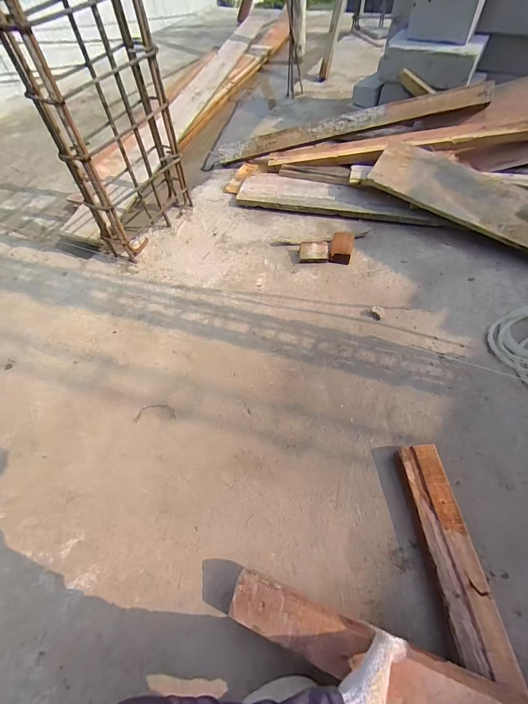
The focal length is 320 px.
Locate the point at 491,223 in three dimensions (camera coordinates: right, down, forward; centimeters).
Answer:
(64.4, -36.3, 89.9)

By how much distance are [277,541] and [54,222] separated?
1.22 m

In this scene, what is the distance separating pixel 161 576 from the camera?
0.53 meters

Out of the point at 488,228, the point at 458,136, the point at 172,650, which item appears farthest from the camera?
the point at 458,136

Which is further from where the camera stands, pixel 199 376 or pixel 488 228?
pixel 488 228

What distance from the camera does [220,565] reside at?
0.54 metres

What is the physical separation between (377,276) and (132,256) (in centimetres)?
71.5

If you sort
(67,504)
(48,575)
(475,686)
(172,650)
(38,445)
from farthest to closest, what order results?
1. (38,445)
2. (67,504)
3. (48,575)
4. (172,650)
5. (475,686)

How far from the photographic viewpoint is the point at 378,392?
2.294 ft

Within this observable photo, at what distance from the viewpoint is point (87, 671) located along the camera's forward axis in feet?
1.55

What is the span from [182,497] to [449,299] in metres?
0.81

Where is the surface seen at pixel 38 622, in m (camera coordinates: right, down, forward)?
(-0.361, 0.433, 0.509)

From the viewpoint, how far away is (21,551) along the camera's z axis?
558 mm

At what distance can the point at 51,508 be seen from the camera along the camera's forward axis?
59.7 cm

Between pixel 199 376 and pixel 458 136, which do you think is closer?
pixel 199 376

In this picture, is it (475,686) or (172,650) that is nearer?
(475,686)

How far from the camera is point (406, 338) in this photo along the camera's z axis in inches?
30.50

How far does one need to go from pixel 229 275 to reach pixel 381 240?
47.5 cm

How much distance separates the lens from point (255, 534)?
558mm

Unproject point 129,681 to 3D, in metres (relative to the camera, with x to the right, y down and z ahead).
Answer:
(-0.197, 0.482, 0.465)

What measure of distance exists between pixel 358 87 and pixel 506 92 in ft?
1.66

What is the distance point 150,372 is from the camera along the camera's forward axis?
74.5cm

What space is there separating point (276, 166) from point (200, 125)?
1.716 feet
